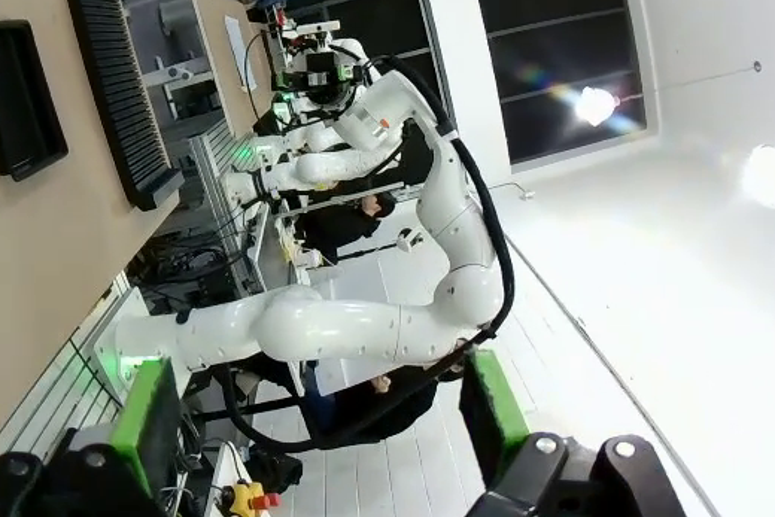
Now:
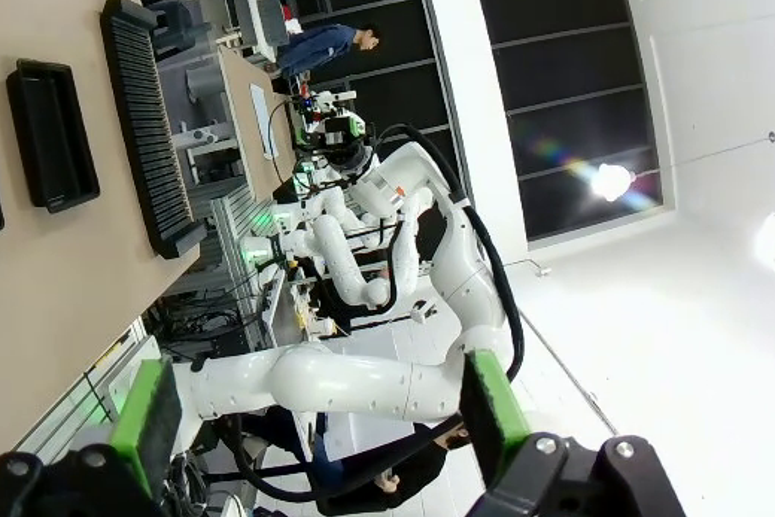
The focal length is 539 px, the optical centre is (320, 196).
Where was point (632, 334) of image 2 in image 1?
[618, 259]
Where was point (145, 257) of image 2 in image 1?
[121, 211]
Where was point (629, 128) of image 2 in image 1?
[612, 52]
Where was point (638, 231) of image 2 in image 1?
[622, 155]
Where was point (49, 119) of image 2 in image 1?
[10, 80]
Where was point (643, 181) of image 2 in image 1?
[626, 105]
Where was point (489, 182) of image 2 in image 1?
[470, 104]
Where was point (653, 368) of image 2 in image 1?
[640, 294]
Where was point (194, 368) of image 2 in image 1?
[180, 320]
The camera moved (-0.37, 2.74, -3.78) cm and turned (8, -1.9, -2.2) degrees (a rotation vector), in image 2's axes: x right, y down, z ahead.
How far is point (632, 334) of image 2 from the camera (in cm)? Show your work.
In image 1: (618, 259)
Lens distortion: too large to triangulate
Depth by eye: about 388.7 cm
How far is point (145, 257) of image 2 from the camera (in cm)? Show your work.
In image 1: (121, 211)
Lens distortion: too large to triangulate
Depth by eye: about 88.8 cm
